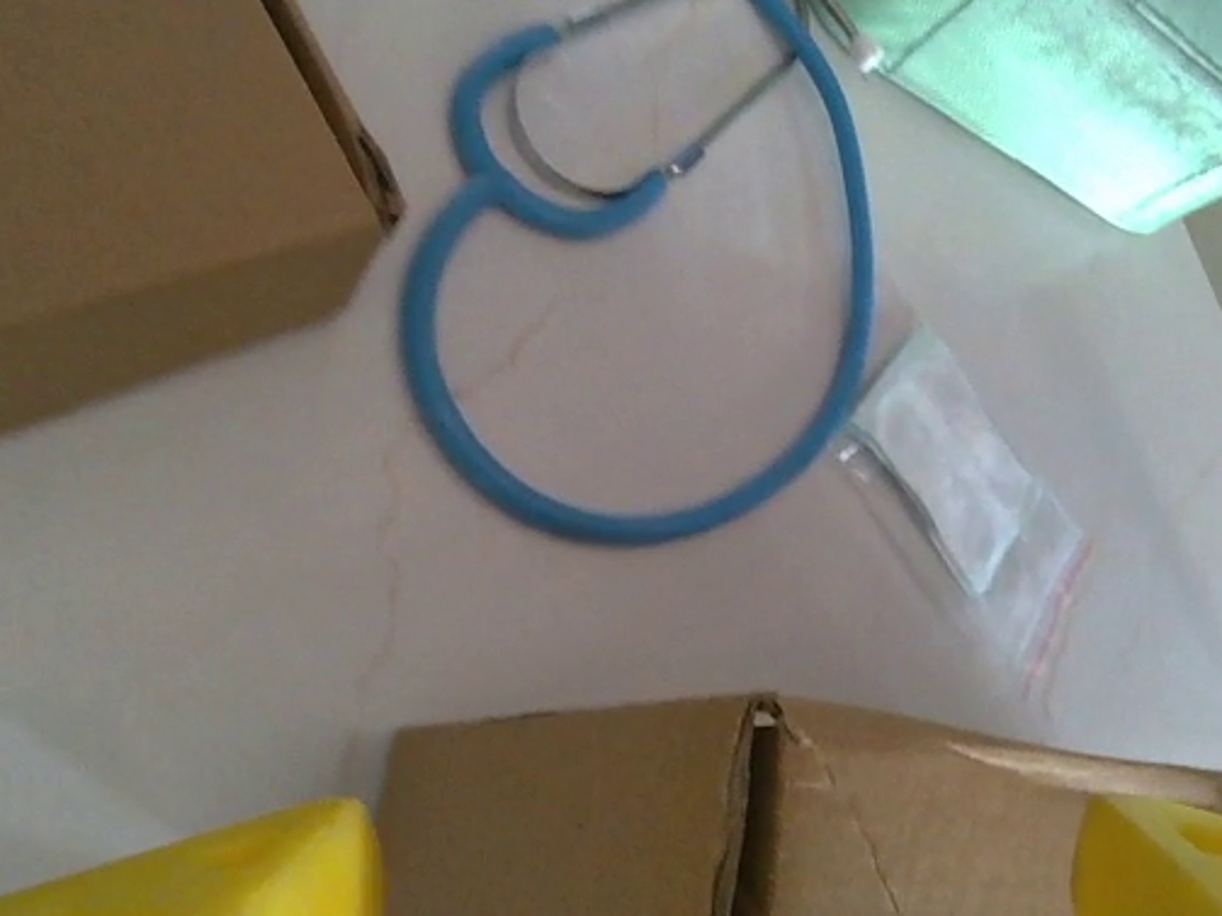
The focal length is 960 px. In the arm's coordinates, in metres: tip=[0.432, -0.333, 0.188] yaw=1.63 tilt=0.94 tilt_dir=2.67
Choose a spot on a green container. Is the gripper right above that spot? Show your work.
Green container: pixel (1075, 57)
Where the gripper would land: (327, 829)
Gap right in the picture ≈ 0.240 m
Gap up in the picture ≈ 0.289 m
Picture right, in the arm's axes = (cos(yaw), sin(yaw)) = (cos(1.63), sin(1.63)) = (-0.059, 0.998)
Picture up, in the arm's axes = (-sin(yaw), cos(yaw)) = (-0.998, -0.059)
Move = gap right × picture right + gap up × picture up = 0.240 × (-0.059, 0.998) + 0.289 × (-0.998, -0.059) = (-0.303, 0.222) m
Goal = tip + move = (0.432, -0.333) + (-0.303, 0.222) = (0.129, -0.111) m
Distance to move = √((-0.303)² + 0.222²) = 0.376 m
Lined up (within 0.02 m)? 0.376 ≥ 0.02, so no
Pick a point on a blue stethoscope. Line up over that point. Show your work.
Blue stethoscope: pixel (649, 530)
Where the gripper would land: (327, 829)
Gap right in the picture ≈ 0.082 m
Gap up in the picture ≈ 0.083 m
Picture right, in the arm's axes = (cos(yaw), sin(yaw)) = (cos(1.63), sin(1.63)) = (-0.059, 0.998)
Picture up, in the arm's axes = (-sin(yaw), cos(yaw)) = (-0.998, -0.059)
Move = gap right × picture right + gap up × picture up = 0.082 × (-0.059, 0.998) + 0.083 × (-0.998, -0.059) = (-0.088, 0.077) m
Goal = tip + move = (0.432, -0.333) + (-0.088, 0.077) = (0.344, -0.256) m
Distance to move = √((-0.088)² + 0.077²) = 0.117 m
Lined up before moving (within 0.02 m)? 0.117 ≥ 0.02, so no
